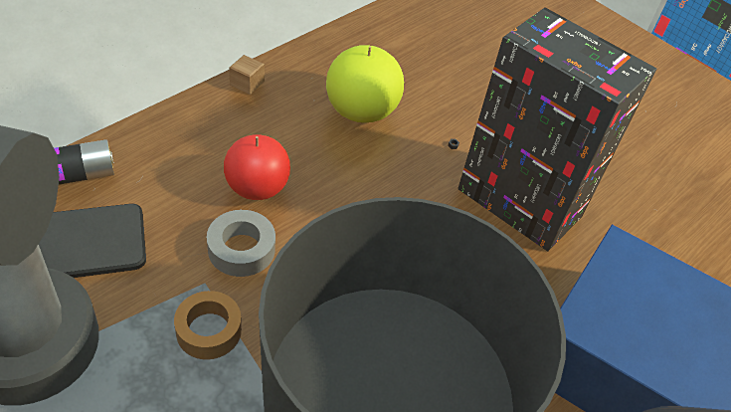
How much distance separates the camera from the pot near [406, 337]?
607 millimetres
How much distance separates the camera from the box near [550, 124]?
605 millimetres
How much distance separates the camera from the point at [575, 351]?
549 millimetres
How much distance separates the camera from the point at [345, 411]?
560 millimetres
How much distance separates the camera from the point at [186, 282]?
625 millimetres
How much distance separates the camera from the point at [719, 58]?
2121 millimetres
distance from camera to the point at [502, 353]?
596 millimetres
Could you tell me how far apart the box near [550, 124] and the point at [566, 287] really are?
150 millimetres
